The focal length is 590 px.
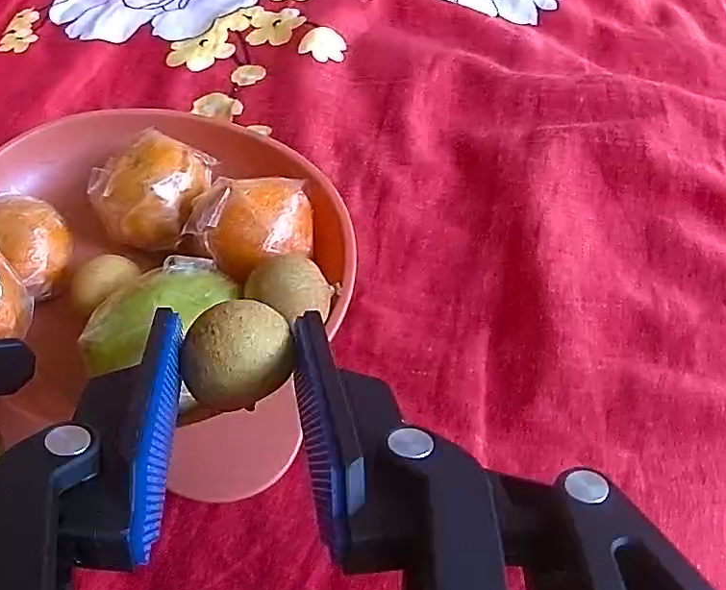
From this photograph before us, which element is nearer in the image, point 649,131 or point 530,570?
point 530,570

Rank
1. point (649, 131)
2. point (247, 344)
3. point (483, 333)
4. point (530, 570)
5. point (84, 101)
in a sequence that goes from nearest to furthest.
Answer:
point (530, 570) < point (247, 344) < point (483, 333) < point (649, 131) < point (84, 101)

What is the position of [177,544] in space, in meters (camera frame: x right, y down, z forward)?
(-0.047, 0.071, 0.147)

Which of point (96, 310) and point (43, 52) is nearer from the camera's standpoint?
point (96, 310)

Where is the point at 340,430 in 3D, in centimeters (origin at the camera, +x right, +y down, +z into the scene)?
(-0.3, 2.0, 8.8)

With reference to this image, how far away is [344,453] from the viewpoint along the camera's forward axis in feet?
0.274

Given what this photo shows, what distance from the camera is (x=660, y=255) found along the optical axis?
0.192 m

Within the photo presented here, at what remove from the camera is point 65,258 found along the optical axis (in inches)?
7.35

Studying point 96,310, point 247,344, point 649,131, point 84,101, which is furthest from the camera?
point 84,101

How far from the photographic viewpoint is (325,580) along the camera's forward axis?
141mm

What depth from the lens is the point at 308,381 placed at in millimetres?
104

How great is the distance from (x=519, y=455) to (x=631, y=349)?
0.050 m

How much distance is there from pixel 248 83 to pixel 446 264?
120 millimetres

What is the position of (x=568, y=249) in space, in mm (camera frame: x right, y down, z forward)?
(70, -13, 192)

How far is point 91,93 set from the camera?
24.1cm

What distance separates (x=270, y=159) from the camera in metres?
0.211

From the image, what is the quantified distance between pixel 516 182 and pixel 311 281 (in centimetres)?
8.7

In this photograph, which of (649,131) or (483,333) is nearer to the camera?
(483,333)

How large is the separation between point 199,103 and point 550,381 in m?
0.181

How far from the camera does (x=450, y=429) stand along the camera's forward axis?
16.5cm

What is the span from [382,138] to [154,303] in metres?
0.114

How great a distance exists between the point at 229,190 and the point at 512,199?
0.324 ft

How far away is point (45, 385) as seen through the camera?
6.72 inches
